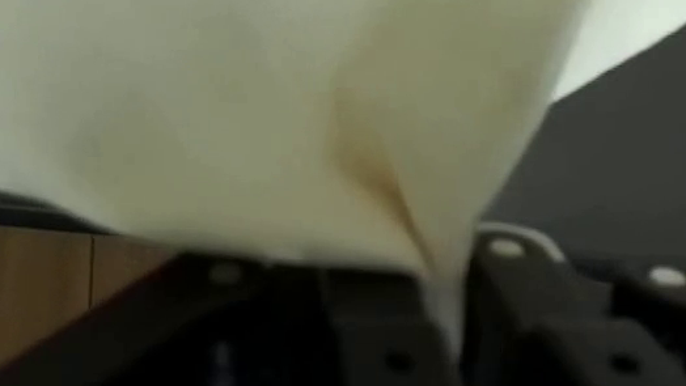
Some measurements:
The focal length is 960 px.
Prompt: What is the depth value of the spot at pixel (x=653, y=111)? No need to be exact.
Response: 238 centimeters

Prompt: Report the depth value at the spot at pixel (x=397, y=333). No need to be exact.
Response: 10 centimeters

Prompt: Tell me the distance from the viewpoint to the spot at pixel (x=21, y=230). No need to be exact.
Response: 241 centimeters

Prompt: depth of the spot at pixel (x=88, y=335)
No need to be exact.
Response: 11 centimeters

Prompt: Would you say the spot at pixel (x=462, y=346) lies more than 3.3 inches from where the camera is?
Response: yes

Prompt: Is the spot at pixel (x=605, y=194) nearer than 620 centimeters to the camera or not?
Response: yes

